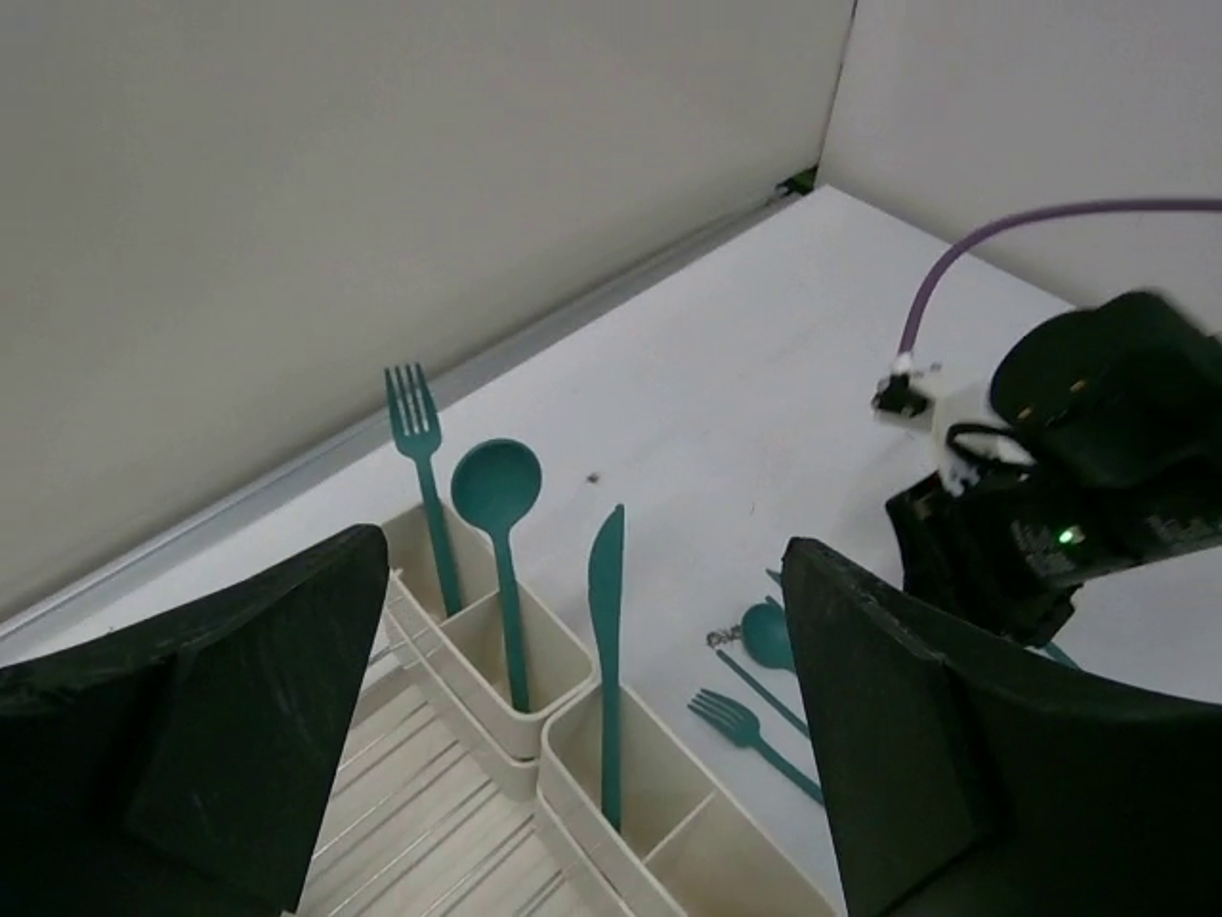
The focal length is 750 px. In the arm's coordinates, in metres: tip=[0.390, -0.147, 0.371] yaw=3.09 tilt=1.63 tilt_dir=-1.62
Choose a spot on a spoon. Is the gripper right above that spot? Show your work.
Spoon: pixel (766, 631)
Where the gripper would land: (591, 837)
Offset right in the picture ≈ 0.114 m
Offset up in the picture ≈ 0.176 m
Picture right, in the arm's axes = (cos(yaw), sin(yaw)) = (cos(3.09), sin(3.09)) = (-0.999, 0.052)
Picture up, in the arm's axes = (-sin(yaw), cos(yaw)) = (-0.052, -0.999)
Move = offset right · picture right + offset up · picture up = 0.114 · (-0.999, 0.052) + 0.176 · (-0.052, -0.999) = (-0.123, -0.170) m
Goal = tip + move = (0.390, -0.147) + (-0.123, -0.170) = (0.267, -0.317) m
Distance to move = √((-0.123)² + (-0.170)²) = 0.210 m
Lined up (within 0.02 m)? 0.210 ≥ 0.02, so no
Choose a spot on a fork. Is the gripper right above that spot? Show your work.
Fork: pixel (409, 400)
Where the gripper would land: (591, 837)
Offset right in the picture ≈ -0.091 m
Offset up in the picture ≈ 0.176 m
Picture right, in the arm's axes = (cos(yaw), sin(yaw)) = (cos(3.09), sin(3.09)) = (-0.999, 0.052)
Picture up, in the arm's axes = (-sin(yaw), cos(yaw)) = (-0.052, -0.999)
Move = offset right · picture right + offset up · picture up = -0.091 · (-0.999, 0.052) + 0.176 · (-0.052, -0.999) = (0.082, -0.181) m
Goal = tip + move = (0.390, -0.147) + (0.082, -0.181) = (0.472, -0.328) m
Distance to move = √(0.082² + (-0.181)²) = 0.199 m
Lined up (within 0.02 m)? 0.199 ≥ 0.02, so no
